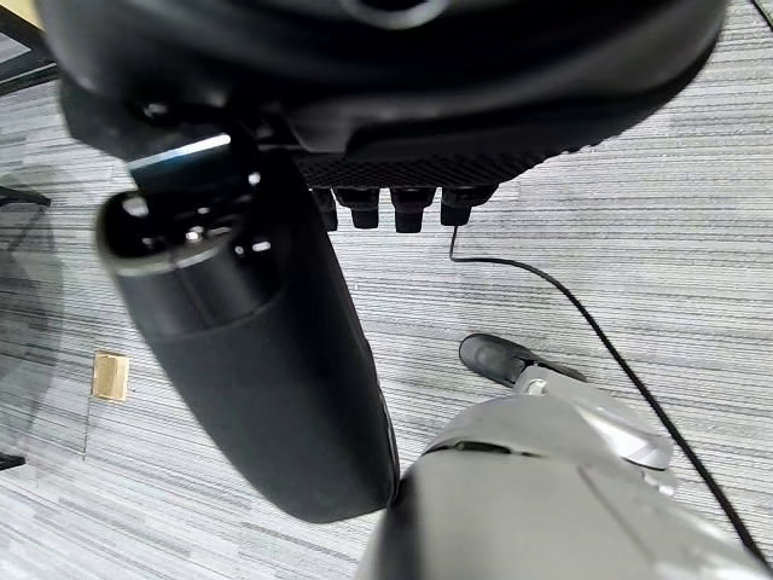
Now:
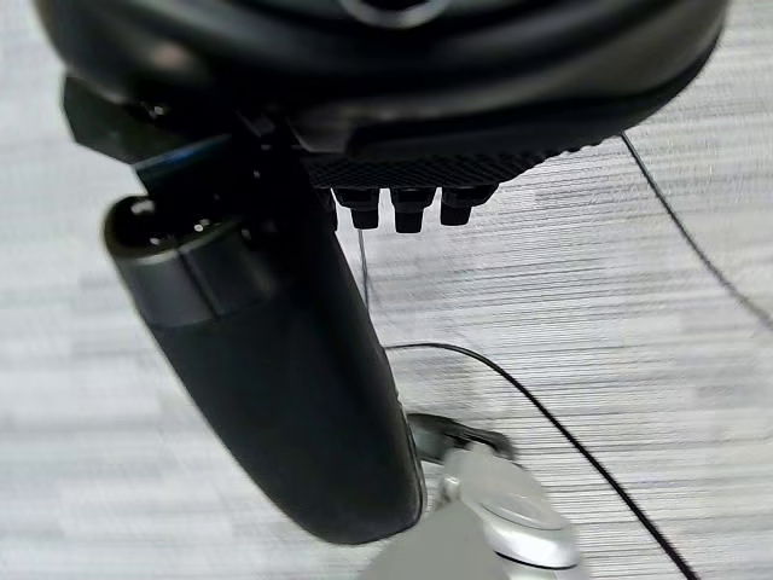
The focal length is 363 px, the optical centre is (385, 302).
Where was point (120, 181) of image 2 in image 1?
hidden
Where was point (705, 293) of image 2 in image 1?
out of view
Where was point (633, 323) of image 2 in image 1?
[754, 271]
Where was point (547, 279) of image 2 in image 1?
[657, 214]
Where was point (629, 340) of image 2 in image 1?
[746, 290]
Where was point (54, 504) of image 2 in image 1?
hidden
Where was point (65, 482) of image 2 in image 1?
hidden
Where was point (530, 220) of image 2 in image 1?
[648, 146]
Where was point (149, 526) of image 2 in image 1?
hidden
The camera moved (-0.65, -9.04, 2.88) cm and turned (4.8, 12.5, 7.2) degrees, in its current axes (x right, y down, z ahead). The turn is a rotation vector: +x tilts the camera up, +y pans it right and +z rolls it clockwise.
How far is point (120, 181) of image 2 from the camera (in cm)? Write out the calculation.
Same point in image 1: hidden, so can't triangulate
Estimated depth ≈ 72.3 cm
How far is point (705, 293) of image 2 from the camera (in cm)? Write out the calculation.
Same point in image 1: out of view, so can't triangulate
Estimated depth ≈ 59.8 cm
